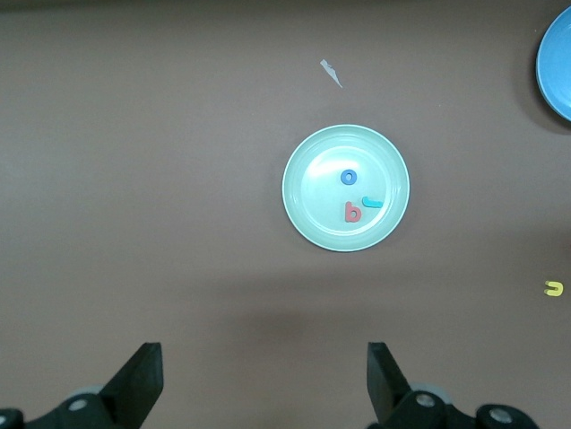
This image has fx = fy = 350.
(1) Has the surface at (279, 341) got more than 90cm of space between it and the camera?
Solution: No.
(2) Estimate the true distance between the surface at (279, 341) and the surface at (405, 320). Roughly is fine.
Solution: Around 21cm.
(3) What's the depth to the surface at (320, 65)? Roughly is fine.
Solution: Around 56cm.
(4) What's the range from the camera to the surface at (332, 83)? Roughly is fine.
Solution: Around 56cm.
